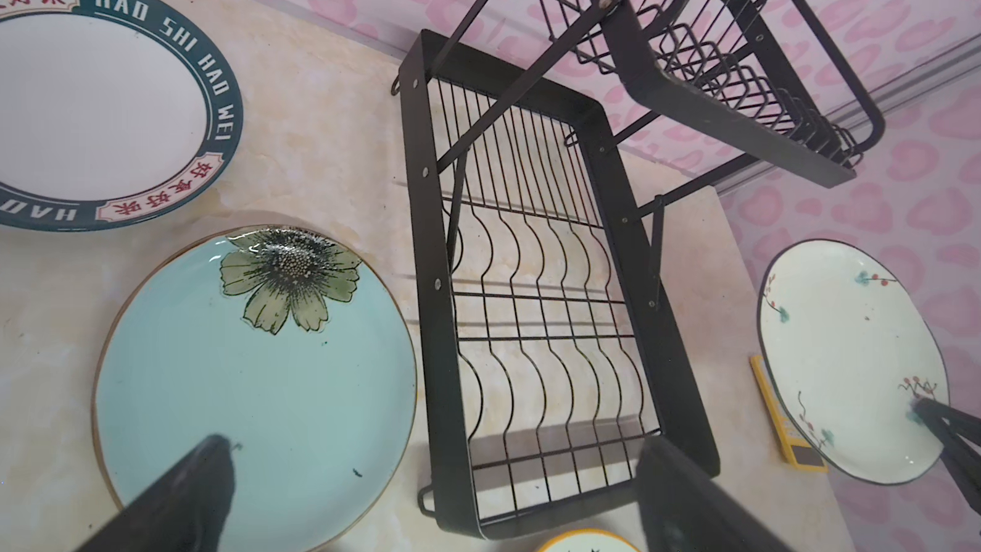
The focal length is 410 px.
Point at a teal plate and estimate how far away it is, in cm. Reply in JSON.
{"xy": [258, 348], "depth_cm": 29.1}
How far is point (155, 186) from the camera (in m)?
0.293
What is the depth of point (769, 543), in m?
0.063
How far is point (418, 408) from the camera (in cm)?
33.3
